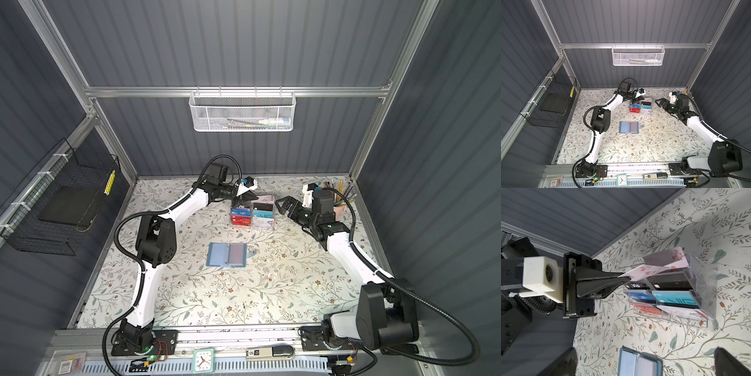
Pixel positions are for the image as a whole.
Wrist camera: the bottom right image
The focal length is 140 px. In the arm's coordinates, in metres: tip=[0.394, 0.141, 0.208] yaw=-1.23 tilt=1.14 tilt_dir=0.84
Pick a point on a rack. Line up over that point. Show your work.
Rack: pixel (702, 283)
Spot straight below the gripper: (734, 351)
Error right in the picture ≈ -0.006 m
Error up in the picture ≈ 0.091 m
Picture right, in the arm's axes = (cos(yaw), sin(yaw)) = (cos(-1.23), sin(-1.23)) = (0.334, -0.942)
Picture up, in the arm's axes = (-sin(yaw), cos(yaw)) = (0.942, 0.334)
Move = error right × picture right + error up × picture up = -0.006 × (0.334, -0.942) + 0.091 × (0.942, 0.334) = (0.084, 0.036) m
New position = tip + move = (0.394, 0.141) + (0.084, 0.036) = (0.478, 0.177) m
Distance to move = √(0.084² + 0.036²) = 0.091 m
Lined up to begin with (within 0.02 m)? 0.091 ≥ 0.02, so no
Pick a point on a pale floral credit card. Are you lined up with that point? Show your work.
Pale floral credit card: pixel (645, 271)
Spot straight below the gripper: (734, 351)
Error right in the picture ≈ -0.063 m
Error up in the picture ≈ 0.106 m
Picture right, in the arm's axes = (cos(yaw), sin(yaw)) = (cos(-1.23), sin(-1.23)) = (0.334, -0.942)
Picture up, in the arm's axes = (-sin(yaw), cos(yaw)) = (0.942, 0.334)
Move = error right × picture right + error up × picture up = -0.063 × (0.334, -0.942) + 0.106 × (0.942, 0.334) = (0.079, 0.095) m
New position = tip + move = (0.394, 0.141) + (0.079, 0.095) = (0.473, 0.236) m
Distance to move = √(0.079² + 0.095²) = 0.124 m
Lined up (within 0.02 m)? 0.124 ≥ 0.02, so no
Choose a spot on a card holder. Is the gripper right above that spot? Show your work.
Card holder: pixel (637, 374)
Spot straight below the gripper: (734, 351)
Error right in the picture ≈ -0.219 m
Error up in the picture ≈ -0.048 m
Picture right, in the arm's axes = (cos(yaw), sin(yaw)) = (cos(-1.23), sin(-1.23)) = (0.334, -0.942)
Picture up, in the arm's axes = (-sin(yaw), cos(yaw)) = (0.942, 0.334)
Move = error right × picture right + error up × picture up = -0.219 × (0.334, -0.942) + (-0.048) × (0.942, 0.334) = (-0.118, 0.190) m
New position = tip + move = (0.394, 0.141) + (-0.118, 0.190) = (0.276, 0.331) m
Distance to move = √((-0.118)² + 0.190²) = 0.224 m
Lined up (within 0.02 m)? 0.224 ≥ 0.02, so no
